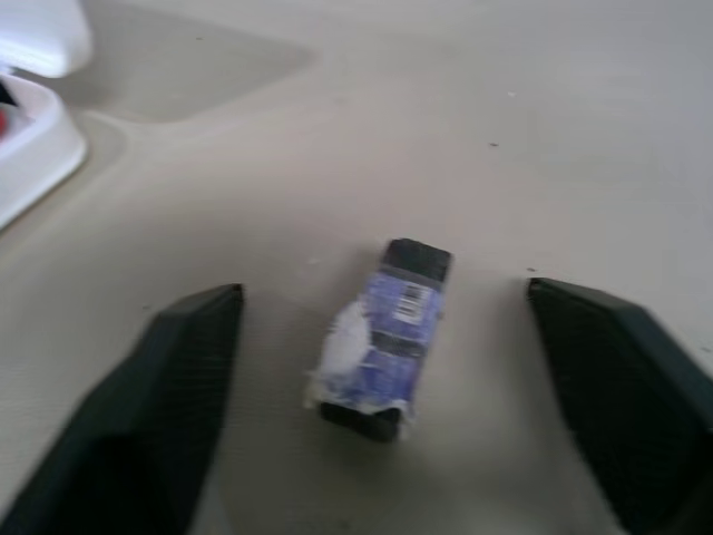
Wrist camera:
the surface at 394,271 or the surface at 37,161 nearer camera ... The surface at 394,271
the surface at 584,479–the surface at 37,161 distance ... 15.0 cm
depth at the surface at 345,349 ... 8.2 cm
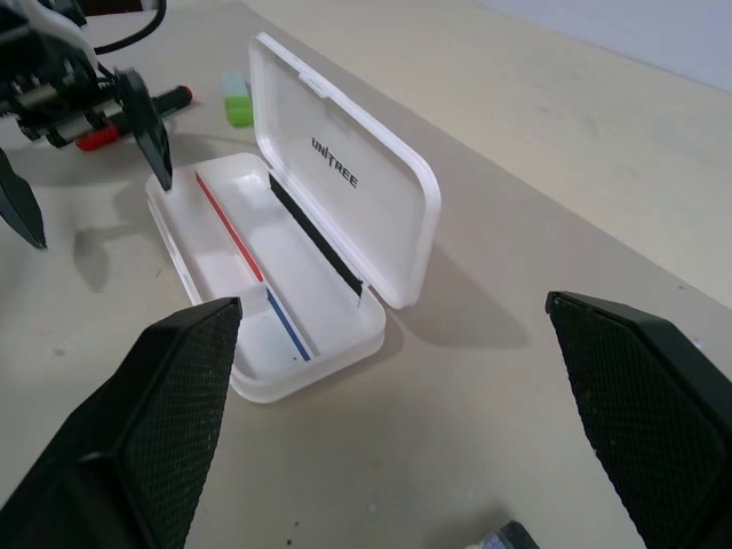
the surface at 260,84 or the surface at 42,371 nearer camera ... The surface at 42,371
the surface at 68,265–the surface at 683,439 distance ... 31.6 cm
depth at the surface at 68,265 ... 28.0 cm
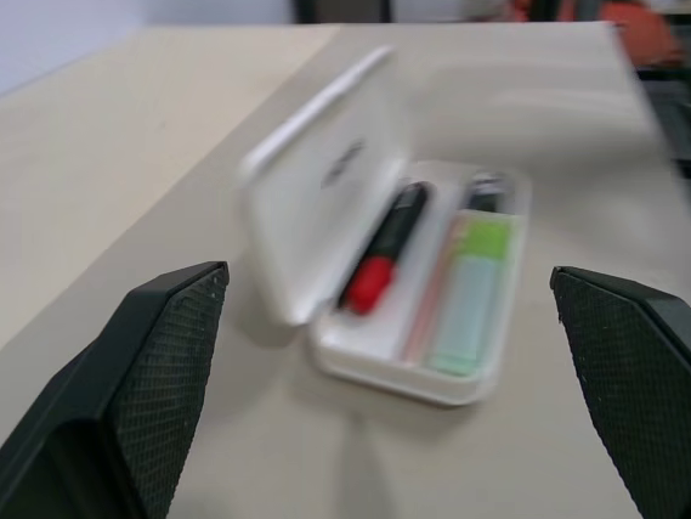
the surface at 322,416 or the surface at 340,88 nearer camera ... The surface at 322,416
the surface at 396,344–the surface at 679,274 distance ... 15.7 cm
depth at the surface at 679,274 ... 24.5 cm
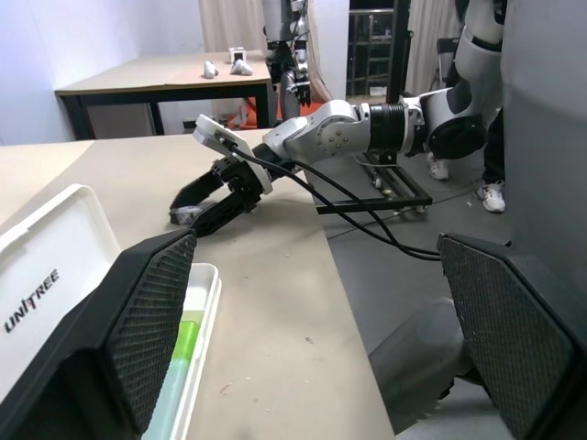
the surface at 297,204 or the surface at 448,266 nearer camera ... The surface at 448,266
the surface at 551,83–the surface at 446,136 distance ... 13.8 cm
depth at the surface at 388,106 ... 39.8 cm
